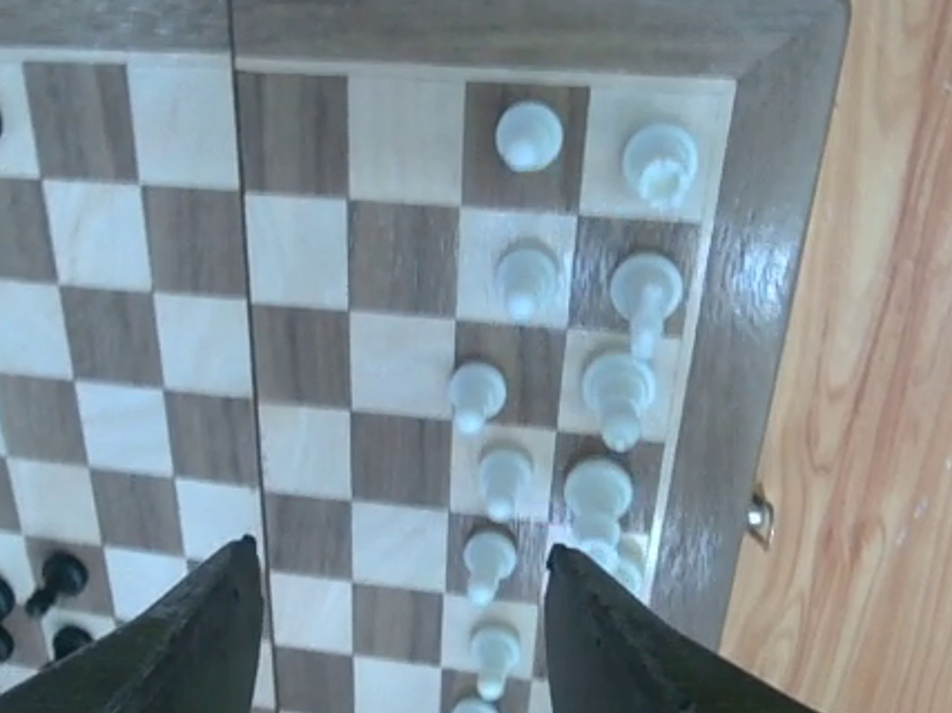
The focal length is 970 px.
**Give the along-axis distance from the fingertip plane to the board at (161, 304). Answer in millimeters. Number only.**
126

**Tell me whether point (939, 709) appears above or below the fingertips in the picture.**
below

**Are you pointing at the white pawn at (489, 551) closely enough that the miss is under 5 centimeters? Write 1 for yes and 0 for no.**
0

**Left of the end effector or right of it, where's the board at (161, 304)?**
left

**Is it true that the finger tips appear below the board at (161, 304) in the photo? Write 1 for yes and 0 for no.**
1

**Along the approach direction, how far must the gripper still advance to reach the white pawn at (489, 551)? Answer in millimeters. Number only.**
78

